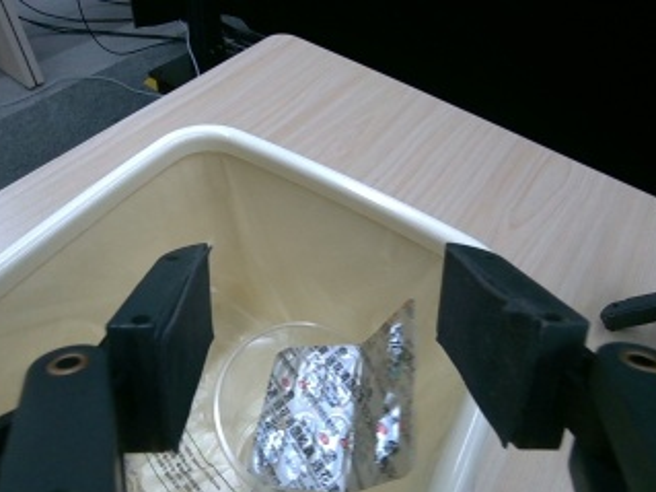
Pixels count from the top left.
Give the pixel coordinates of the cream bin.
[44, 241]
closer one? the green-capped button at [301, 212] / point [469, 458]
Can't see any green-capped button
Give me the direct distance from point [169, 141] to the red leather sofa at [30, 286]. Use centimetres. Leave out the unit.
Not in view
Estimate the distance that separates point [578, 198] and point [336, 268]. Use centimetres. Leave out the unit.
30.7
